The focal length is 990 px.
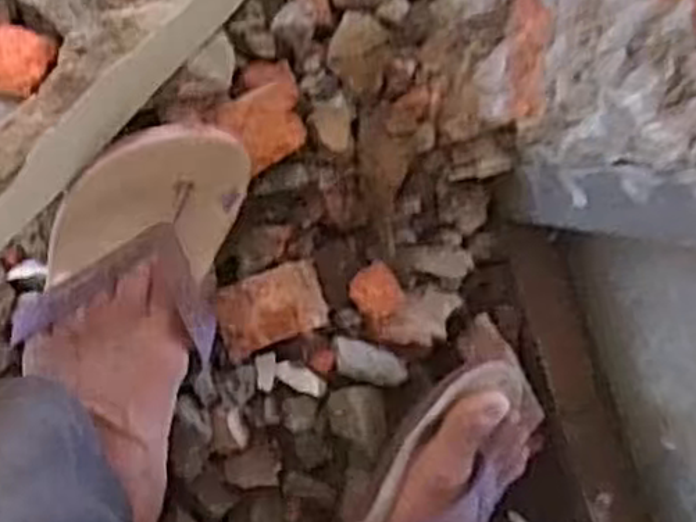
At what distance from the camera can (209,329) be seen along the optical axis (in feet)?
1.883

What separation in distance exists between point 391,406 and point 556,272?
15.3cm

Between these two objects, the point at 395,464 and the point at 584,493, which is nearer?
the point at 395,464

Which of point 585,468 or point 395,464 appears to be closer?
point 395,464

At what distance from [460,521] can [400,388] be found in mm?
94

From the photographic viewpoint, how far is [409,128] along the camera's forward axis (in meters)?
0.633

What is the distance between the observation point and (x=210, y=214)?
56.2cm

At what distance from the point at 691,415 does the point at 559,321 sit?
0.377 feet

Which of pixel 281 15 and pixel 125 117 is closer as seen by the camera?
pixel 125 117

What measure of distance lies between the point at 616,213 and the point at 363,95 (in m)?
0.164

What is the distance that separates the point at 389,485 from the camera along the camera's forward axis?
64.5 cm

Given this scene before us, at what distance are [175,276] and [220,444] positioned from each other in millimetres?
139

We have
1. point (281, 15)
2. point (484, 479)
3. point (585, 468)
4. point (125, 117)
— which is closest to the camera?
point (125, 117)

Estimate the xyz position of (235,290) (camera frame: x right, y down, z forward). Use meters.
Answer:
(-0.070, 0.018, 0.615)

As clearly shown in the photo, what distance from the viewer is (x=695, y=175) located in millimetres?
461

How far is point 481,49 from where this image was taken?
0.627m

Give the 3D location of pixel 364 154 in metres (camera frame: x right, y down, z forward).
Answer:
(0.009, -0.067, 0.627)

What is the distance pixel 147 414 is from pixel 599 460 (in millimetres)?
347

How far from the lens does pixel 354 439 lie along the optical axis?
651mm

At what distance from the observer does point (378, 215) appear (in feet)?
2.111

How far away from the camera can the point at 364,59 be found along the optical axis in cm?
60.5

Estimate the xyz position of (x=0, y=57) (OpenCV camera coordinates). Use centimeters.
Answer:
(-20.3, -11.9, 55.1)

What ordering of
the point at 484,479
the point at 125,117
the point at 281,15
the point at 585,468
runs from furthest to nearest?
the point at 585,468
the point at 484,479
the point at 281,15
the point at 125,117
